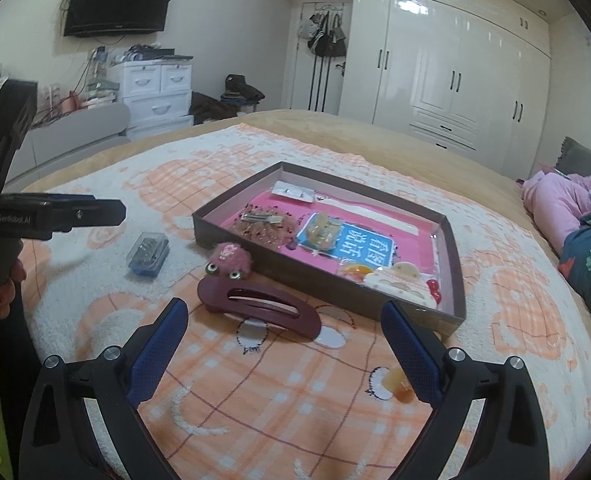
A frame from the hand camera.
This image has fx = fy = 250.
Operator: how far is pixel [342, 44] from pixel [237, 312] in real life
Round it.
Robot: It comes to 3.4 m.
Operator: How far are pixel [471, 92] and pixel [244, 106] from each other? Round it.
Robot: They're about 2.4 m apart.
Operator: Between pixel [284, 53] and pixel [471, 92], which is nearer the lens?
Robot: Pixel [471, 92] is the nearer one.
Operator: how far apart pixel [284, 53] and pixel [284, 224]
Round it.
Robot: About 3.5 m, straight-line.
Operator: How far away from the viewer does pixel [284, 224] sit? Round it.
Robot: 0.3 m or so.
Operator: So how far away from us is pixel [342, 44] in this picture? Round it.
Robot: I'd estimate 2.3 m.
